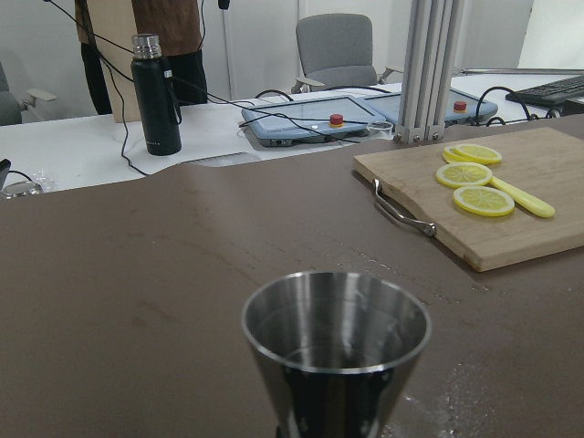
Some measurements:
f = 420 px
What depth does the camera see the spot at (x=348, y=278) at?
Answer: It's about 7.5 inches away.
What depth would a depth sensor at the camera report for the spot at (x=189, y=256)?
Answer: Roughly 15.4 inches.
If you measured from the camera, would the spot at (x=303, y=405) or the spot at (x=191, y=198) be closer?
Answer: the spot at (x=303, y=405)
When you look at this photo, can you tell me which of the two, the spot at (x=401, y=410) or the spot at (x=501, y=80), is positioned farther away from the camera that took it?
Answer: I think the spot at (x=501, y=80).
Work out how far the spot at (x=210, y=195) is from the camera's viewpoint.
Answer: 19.4 inches.
I want to know how far the spot at (x=303, y=405) is from the spot at (x=189, y=256).
Answer: roughly 10.2 inches
